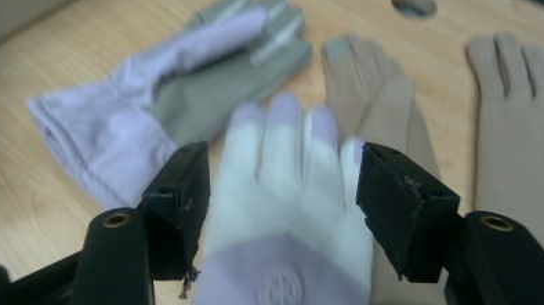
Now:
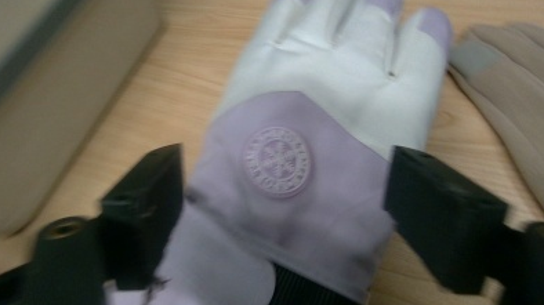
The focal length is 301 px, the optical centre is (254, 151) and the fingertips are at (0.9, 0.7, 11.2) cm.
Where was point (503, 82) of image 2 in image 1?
[342, 68]
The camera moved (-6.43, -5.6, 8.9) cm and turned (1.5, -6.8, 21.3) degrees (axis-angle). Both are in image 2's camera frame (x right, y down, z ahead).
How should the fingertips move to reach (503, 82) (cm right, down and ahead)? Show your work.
Match in image 1: (342, 68)
Lens distortion: small
With the camera's turn undone = (342, 68) rotated by (-1.5, 6.8, -21.3) degrees = (344, 40)
Disparity in x = 344 - 503 = -159 px
Pixels from centre = 344 - 254 = 90 px
Depth = (focal length * move right - pixels from centre * move ahead) / disparity = (301 * (-6.43) - 90 * 8.9) / (-159) = (-1935.43 - 801) / (-159) = -2736.43 / (-159) = 17.2 cm
Right of the camera = (x - centre x) * depth / focal length = (503 - 254) * 17.2 / 301 = 14.2 cm
Down from the camera = (y - centre y) * depth / focal length = (82 - 151) * 17.2 / 301 = -3.9 cm
Offset = (right, down, depth) - fingertips = (14.2, -3.9, 17.2) - (0.9, 0.7, 11.2) = (13.3, -4.6, 6.0) cm
Between the fingers? no
